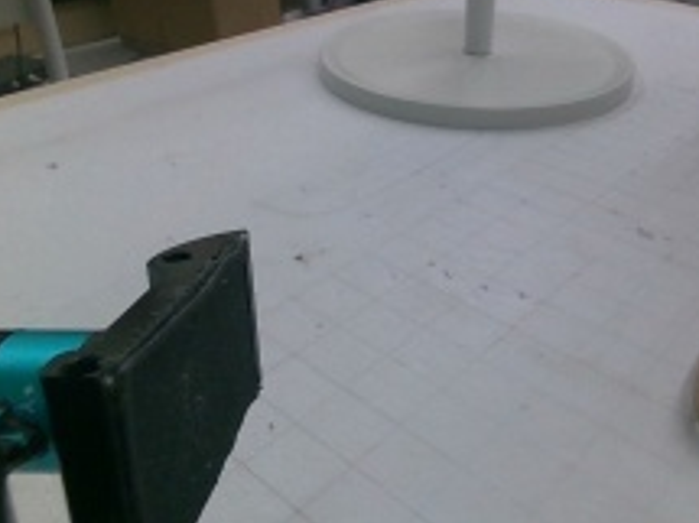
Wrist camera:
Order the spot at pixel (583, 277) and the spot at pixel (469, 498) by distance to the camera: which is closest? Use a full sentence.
The spot at pixel (583, 277) and the spot at pixel (469, 498) differ in depth, and the closer of them is the spot at pixel (469, 498).
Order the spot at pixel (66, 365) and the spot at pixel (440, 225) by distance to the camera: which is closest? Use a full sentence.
The spot at pixel (66, 365) and the spot at pixel (440, 225) differ in depth, and the closer of them is the spot at pixel (66, 365).
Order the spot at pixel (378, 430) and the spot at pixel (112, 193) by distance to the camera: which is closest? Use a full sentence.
The spot at pixel (378, 430) and the spot at pixel (112, 193) differ in depth, and the closer of them is the spot at pixel (378, 430).
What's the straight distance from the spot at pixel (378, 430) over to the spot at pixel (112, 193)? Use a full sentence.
As the crow flies, the spot at pixel (378, 430) to the spot at pixel (112, 193) is 7.6 in.
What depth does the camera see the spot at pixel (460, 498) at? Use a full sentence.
In camera coordinates, the spot at pixel (460, 498) has a depth of 7.4 in.
